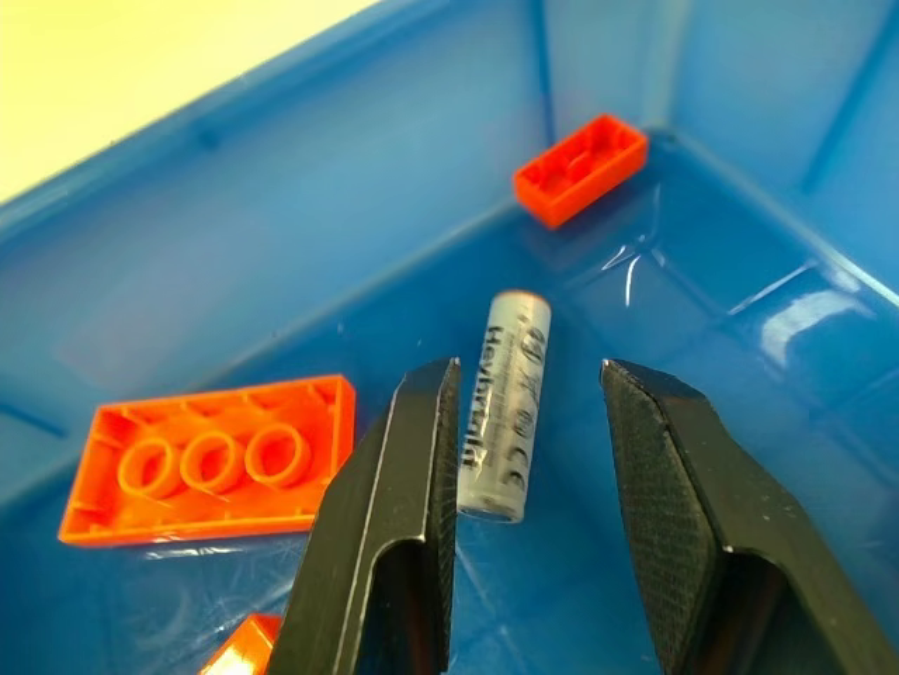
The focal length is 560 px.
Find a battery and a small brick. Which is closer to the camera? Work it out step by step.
Battery: at (506, 407), depth ≈ 12.4 cm
Small brick: at (582, 168), depth ≈ 15.2 cm
Comparison: 12.4 < 15.2
Closer: battery
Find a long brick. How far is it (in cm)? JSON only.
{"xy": [211, 457], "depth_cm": 12.8}
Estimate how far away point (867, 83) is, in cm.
11.0
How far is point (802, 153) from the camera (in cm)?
12.9
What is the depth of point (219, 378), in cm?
14.7
